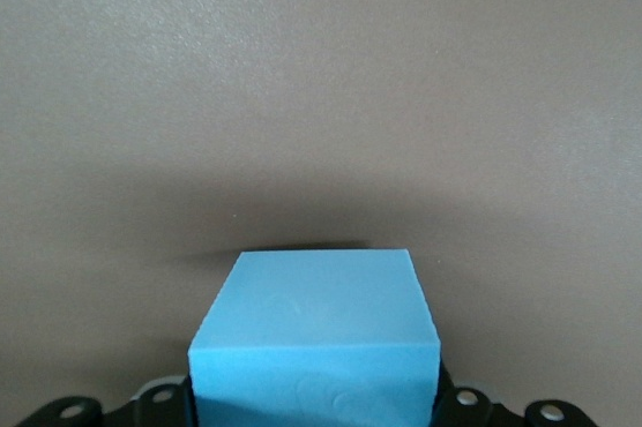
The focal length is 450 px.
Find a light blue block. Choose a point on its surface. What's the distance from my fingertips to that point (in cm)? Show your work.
Where the fingertips would meet: at (325, 351), depth ≈ 16.4 cm
Light blue block: at (315, 350), depth ≈ 11.2 cm
Forward = object depth − fingertip depth = 11.2 − 16.4 = -5.2 cm
Right of the fingertips ≈ 0.1 cm
Down from the fingertips ≈ -2.0 cm
Total distance = √(forward² + right² + down²) = √((-5.2)² + 0.1² + (-2.0)²) = 5.6 cm
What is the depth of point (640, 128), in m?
0.189
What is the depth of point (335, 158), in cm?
16.8
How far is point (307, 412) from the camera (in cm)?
11.5
